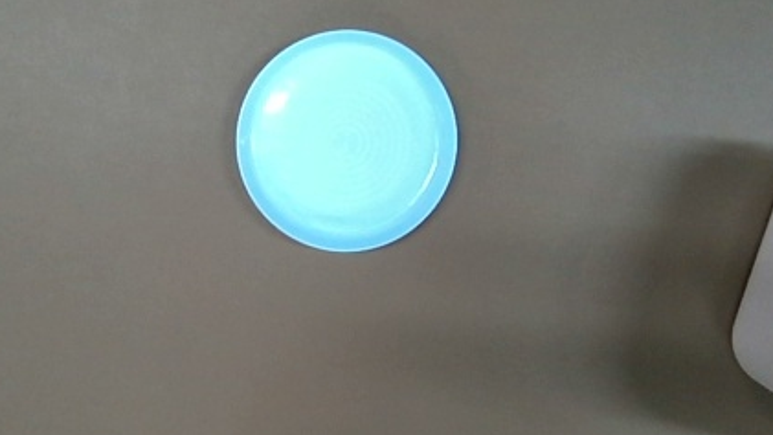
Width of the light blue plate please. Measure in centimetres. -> 18.5 centimeters
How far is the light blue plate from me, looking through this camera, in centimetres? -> 60.9 centimeters
